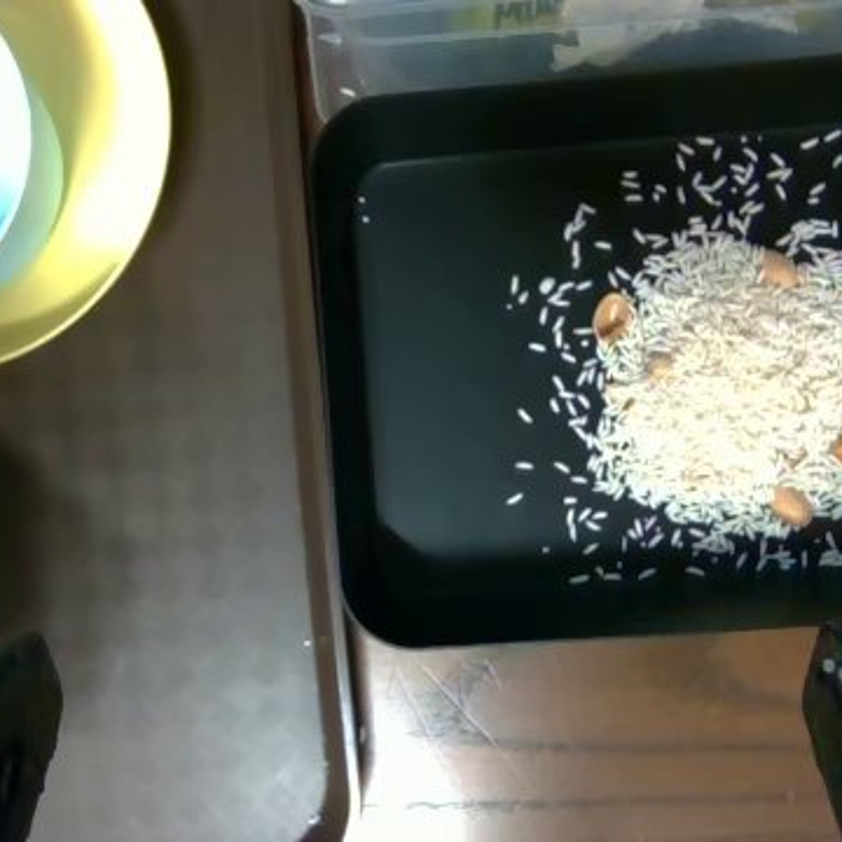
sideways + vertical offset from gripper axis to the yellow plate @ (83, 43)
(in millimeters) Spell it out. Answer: left: one hundred twenty-seven millimetres, up: eighty-two millimetres
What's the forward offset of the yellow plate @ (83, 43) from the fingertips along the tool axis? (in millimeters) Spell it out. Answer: two hundred forty-three millimetres
